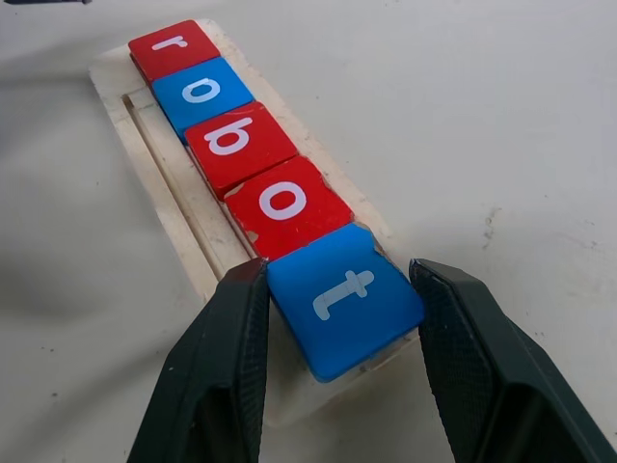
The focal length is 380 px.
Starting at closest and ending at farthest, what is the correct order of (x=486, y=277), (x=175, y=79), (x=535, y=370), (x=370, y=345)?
(x=535, y=370) → (x=370, y=345) → (x=486, y=277) → (x=175, y=79)

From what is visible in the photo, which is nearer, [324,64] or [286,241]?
[286,241]

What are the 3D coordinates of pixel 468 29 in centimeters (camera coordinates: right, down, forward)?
(7.7, -9.5, 17.9)

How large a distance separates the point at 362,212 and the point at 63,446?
10.5 cm

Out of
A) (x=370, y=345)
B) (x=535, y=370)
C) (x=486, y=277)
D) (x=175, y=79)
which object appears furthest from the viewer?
(x=175, y=79)

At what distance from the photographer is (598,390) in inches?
3.75

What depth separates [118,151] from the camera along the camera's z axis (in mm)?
146

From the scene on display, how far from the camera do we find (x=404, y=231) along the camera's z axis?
0.123m

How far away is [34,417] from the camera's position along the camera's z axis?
0.326 ft

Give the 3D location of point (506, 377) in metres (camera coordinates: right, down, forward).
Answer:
(0.033, 0.024, 0.062)

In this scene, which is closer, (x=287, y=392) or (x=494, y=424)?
(x=494, y=424)

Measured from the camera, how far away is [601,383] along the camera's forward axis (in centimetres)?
9.6

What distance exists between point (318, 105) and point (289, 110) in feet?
0.042

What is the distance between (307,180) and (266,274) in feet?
0.117

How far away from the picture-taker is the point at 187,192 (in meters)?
0.131

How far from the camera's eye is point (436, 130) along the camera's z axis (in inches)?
5.75

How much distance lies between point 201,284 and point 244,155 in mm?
45

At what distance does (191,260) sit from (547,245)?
11.1 cm

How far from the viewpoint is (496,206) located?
0.128 meters

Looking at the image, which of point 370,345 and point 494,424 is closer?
point 494,424

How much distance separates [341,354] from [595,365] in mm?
68

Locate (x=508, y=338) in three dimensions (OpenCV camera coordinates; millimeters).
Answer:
(37, 19, 68)

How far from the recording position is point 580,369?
98 mm
